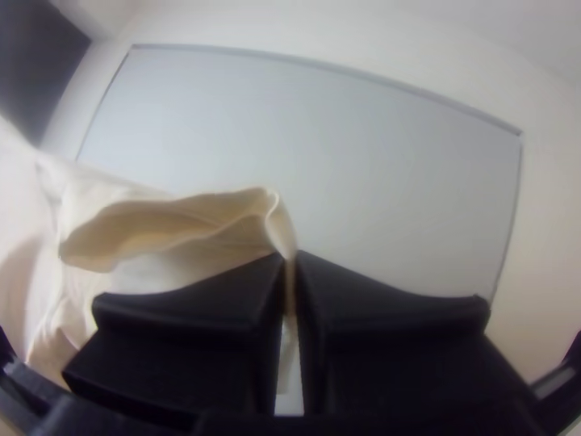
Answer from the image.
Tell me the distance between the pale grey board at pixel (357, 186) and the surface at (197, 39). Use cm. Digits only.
90.9
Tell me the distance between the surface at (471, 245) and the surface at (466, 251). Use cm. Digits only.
2.6
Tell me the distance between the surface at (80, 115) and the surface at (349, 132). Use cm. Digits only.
134.3
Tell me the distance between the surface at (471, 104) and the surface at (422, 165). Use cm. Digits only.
31.2
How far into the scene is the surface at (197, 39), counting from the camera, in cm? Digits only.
96.1
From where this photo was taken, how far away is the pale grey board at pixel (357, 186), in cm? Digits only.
79.6
